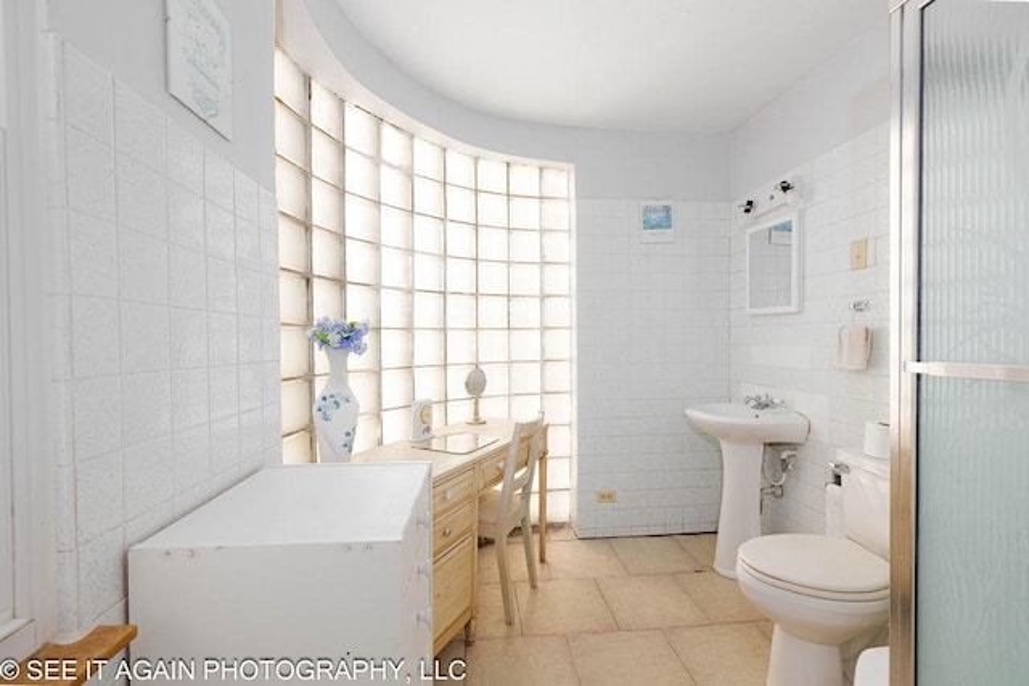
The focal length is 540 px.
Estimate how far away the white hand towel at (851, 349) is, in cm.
220.7
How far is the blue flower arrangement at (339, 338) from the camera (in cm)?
182.9
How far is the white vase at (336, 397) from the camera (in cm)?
180.7
